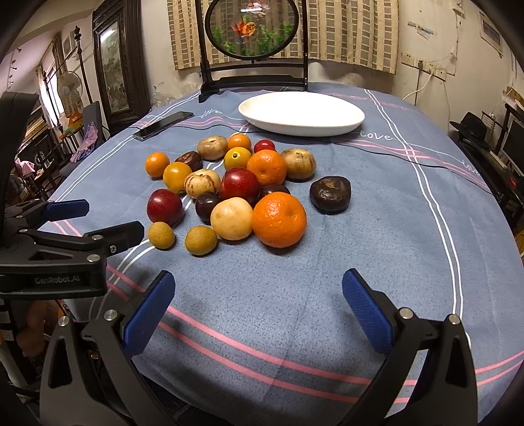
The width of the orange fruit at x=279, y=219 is 4.4 cm.
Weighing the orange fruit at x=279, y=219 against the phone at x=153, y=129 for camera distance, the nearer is the orange fruit.
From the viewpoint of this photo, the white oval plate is 40.3 cm away.
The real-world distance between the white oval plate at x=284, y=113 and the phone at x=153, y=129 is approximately 31.3 cm.
